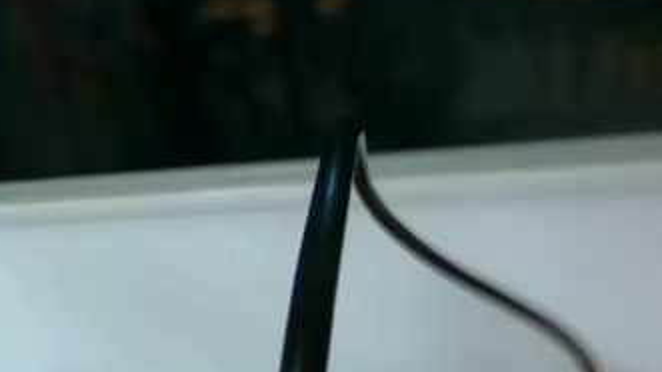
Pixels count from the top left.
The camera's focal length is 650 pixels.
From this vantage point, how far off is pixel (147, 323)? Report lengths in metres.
0.667
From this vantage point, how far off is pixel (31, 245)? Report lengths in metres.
0.632
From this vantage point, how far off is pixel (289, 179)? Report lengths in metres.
0.602
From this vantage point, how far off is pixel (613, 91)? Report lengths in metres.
0.612
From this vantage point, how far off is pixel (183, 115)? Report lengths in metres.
0.649
